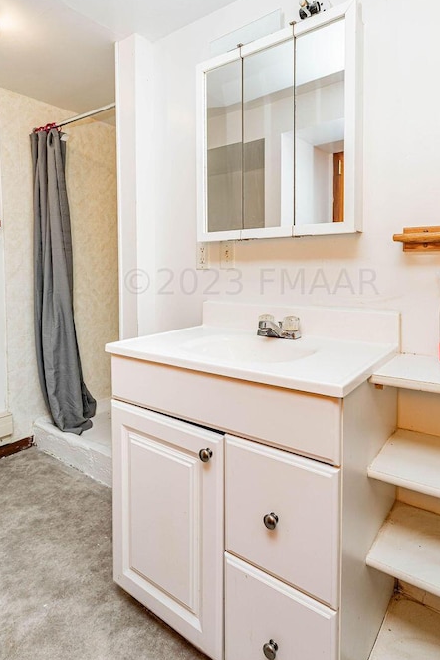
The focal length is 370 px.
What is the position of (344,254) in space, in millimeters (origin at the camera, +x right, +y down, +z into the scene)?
(426, -262, 1209)

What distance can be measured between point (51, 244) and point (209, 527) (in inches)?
72.3

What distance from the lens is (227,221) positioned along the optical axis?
1437 mm

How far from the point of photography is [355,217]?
110 cm

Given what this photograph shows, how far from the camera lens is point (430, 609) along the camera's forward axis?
114 centimetres

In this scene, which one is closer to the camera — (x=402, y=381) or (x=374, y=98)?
(x=402, y=381)

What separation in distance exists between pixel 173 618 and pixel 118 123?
1842mm

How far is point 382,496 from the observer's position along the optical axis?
1054 mm

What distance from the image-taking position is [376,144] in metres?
1.08

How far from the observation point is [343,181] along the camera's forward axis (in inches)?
43.6

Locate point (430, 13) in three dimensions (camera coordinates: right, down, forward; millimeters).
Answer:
(611, -920, 922)

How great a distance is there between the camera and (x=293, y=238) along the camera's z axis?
4.33ft

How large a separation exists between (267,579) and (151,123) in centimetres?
174

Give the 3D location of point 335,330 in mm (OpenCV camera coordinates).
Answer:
(388, -9, 1219)

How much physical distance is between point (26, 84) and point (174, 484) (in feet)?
7.34

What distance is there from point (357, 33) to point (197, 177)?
0.75m

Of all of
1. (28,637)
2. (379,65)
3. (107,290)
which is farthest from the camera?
(107,290)

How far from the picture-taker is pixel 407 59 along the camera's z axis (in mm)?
978

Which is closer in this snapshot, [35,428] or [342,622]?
[342,622]

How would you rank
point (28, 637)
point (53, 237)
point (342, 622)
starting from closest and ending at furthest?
point (342, 622), point (28, 637), point (53, 237)

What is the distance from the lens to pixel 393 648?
3.45ft

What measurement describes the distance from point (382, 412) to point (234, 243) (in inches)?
33.1

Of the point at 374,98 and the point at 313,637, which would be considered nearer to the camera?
the point at 313,637
